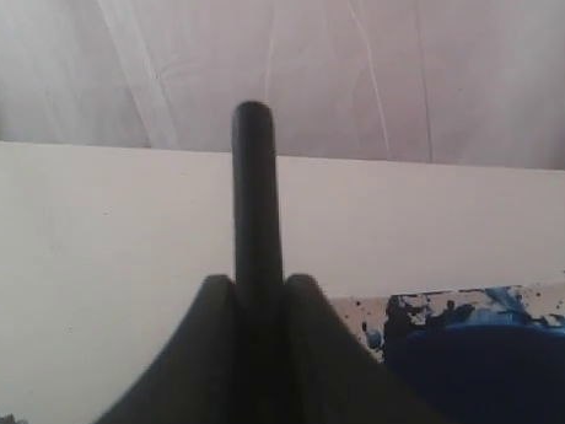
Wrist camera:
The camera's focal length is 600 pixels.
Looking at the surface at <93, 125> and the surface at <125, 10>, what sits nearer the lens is the surface at <125, 10>.
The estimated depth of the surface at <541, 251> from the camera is 42.5 centimeters.
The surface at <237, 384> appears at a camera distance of 10.0 centimeters.
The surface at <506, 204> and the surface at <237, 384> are 42.1 centimeters apart.
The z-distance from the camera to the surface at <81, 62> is 86.5 centimeters.
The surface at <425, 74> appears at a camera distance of 62.0 centimeters.
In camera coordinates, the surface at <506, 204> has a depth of 48.0 centimeters.
